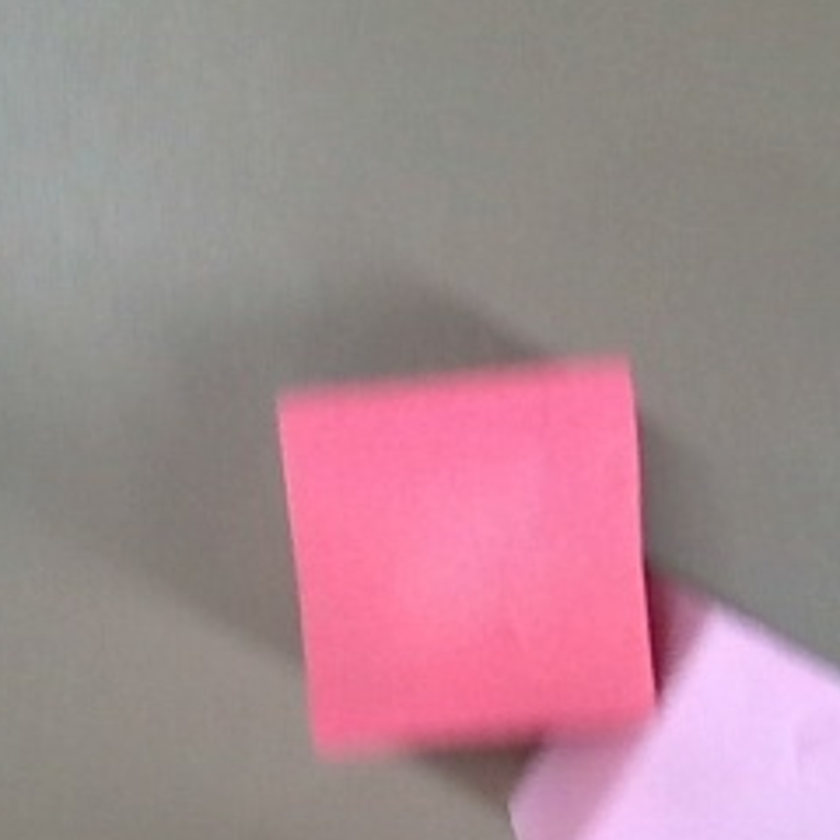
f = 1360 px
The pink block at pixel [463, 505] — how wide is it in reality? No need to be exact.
It measures about 6 centimeters.
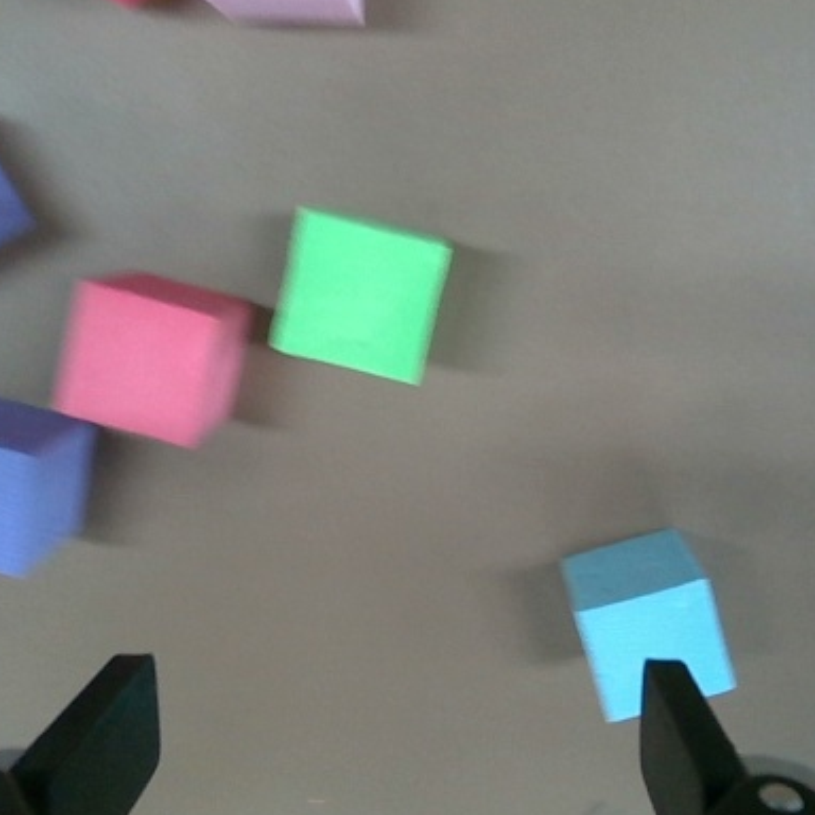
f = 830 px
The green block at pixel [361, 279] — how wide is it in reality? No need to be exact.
It measures about 6 centimeters.
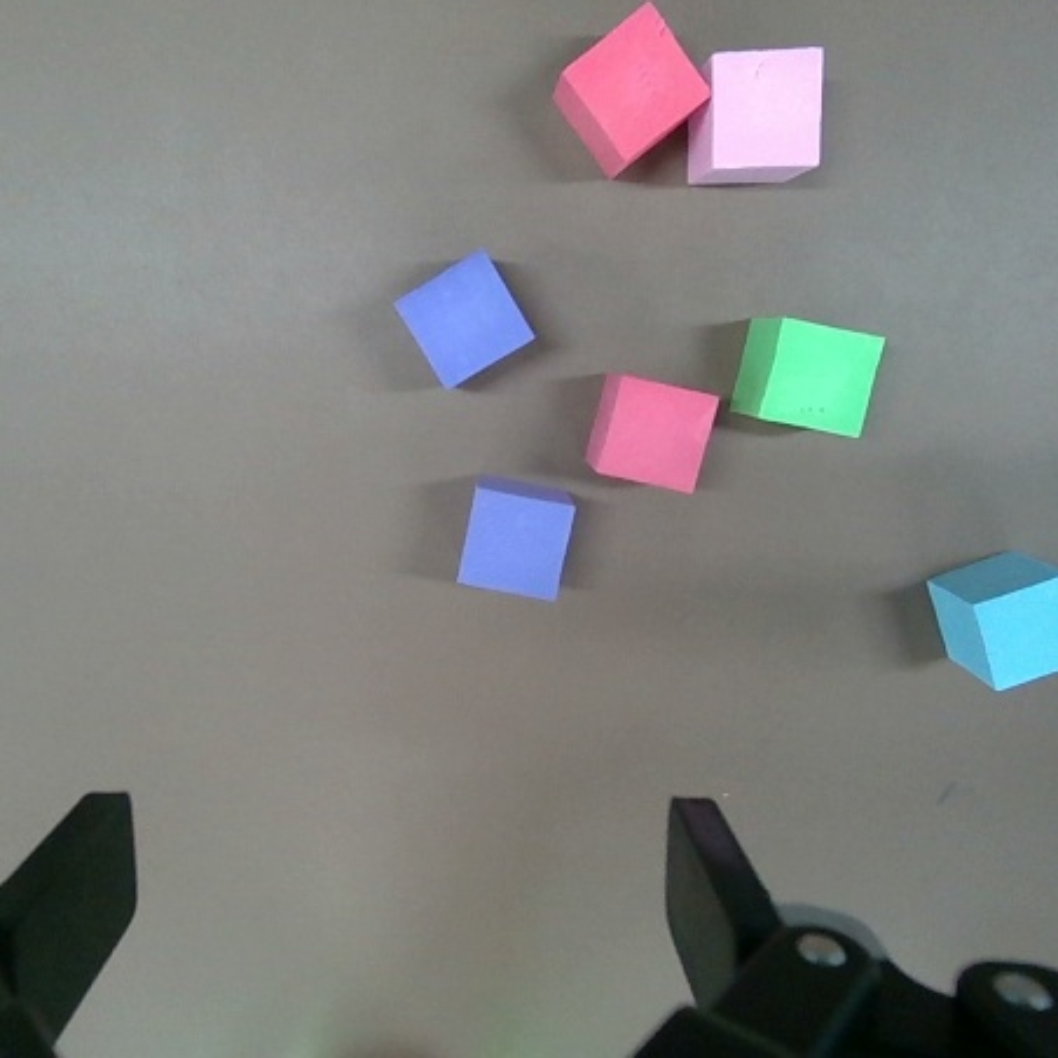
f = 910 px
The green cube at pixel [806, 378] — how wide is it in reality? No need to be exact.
It measures about 8 centimeters.
